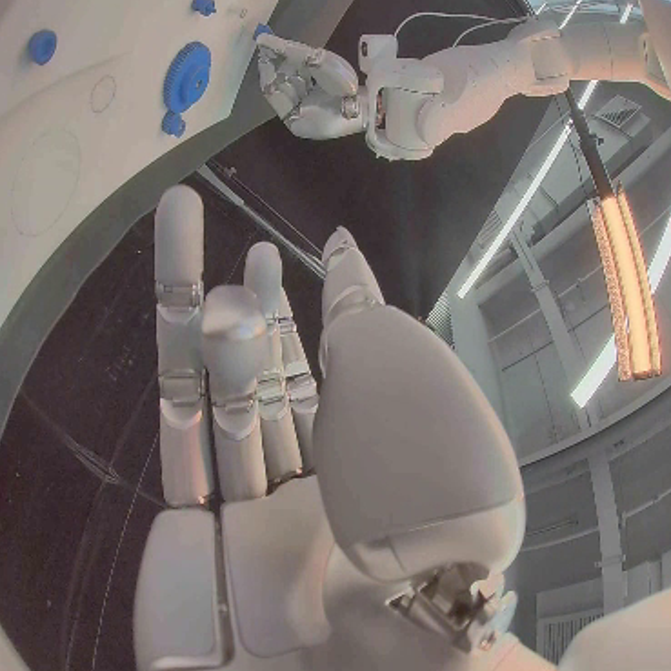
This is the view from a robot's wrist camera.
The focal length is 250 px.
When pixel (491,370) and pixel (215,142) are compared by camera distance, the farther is pixel (491,370).
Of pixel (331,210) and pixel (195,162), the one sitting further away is pixel (331,210).
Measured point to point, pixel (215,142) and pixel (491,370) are 110.6 inches apart.
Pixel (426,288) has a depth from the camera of 53.5 inches.
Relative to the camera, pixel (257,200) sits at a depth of 37.8 inches.
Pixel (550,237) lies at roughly 84.8 inches from the camera.
